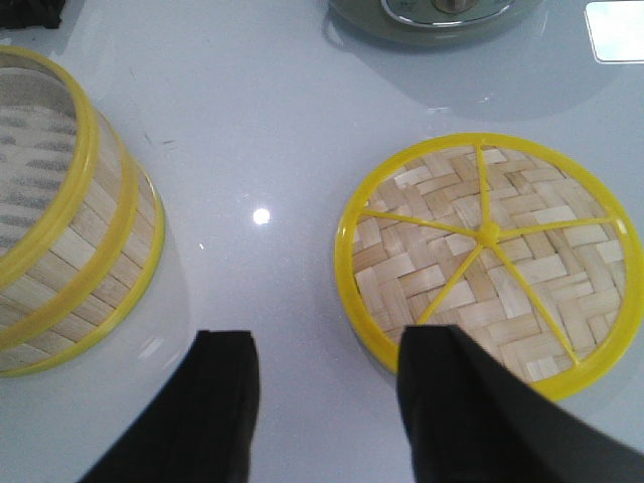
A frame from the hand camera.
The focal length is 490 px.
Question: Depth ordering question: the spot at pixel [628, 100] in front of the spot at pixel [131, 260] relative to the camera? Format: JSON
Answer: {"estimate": false}

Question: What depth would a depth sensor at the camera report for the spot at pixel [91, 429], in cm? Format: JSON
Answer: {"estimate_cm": 36.4}

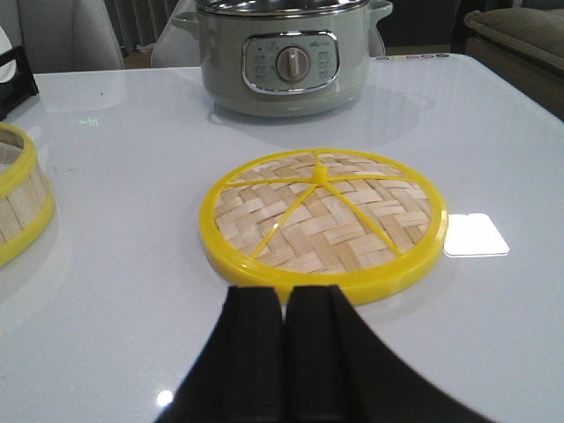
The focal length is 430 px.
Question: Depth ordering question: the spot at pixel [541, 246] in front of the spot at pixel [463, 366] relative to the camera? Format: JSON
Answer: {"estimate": false}

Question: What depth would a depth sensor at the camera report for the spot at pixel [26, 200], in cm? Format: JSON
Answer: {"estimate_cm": 38.9}

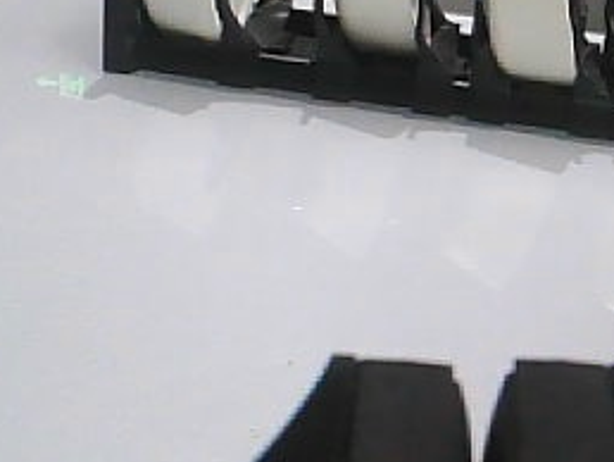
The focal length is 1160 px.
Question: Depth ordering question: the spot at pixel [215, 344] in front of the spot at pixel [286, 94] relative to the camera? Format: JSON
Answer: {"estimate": true}

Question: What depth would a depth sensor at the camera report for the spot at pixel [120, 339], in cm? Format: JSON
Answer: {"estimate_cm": 46.3}

